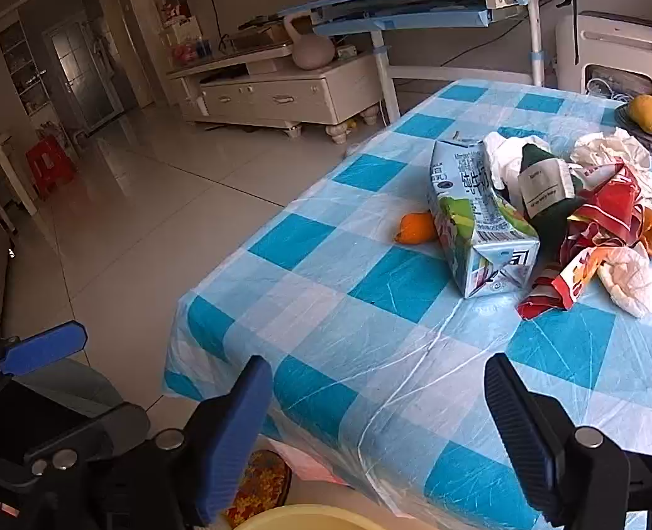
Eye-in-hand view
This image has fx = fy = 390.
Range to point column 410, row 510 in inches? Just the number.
8.7
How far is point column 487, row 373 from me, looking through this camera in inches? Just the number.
4.1
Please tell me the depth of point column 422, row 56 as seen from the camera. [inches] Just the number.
51.6
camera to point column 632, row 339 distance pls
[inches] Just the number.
6.4
